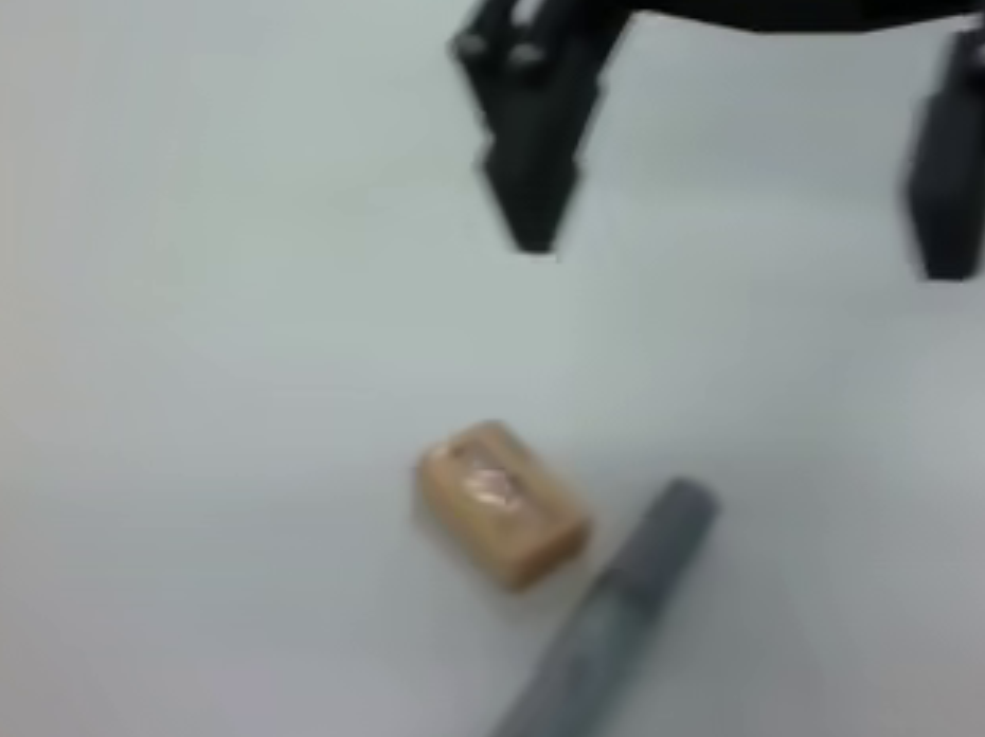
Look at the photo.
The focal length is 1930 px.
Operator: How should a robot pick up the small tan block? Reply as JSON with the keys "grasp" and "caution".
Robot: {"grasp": "pinch it gently across its two long sides", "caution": "avoid knocking the grey object beside it"}
Operator: the thing at 503,509, width
Use centimetres.
Robot: ~2.5 centimeters.
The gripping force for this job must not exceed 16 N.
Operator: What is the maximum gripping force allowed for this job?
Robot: The maximum gripping force allowed is 16 N.
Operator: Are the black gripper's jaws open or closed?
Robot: Open
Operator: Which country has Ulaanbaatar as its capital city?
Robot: Ulaanbaatar is the capital of Mongolia.
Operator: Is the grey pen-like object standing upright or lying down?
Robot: Lying down
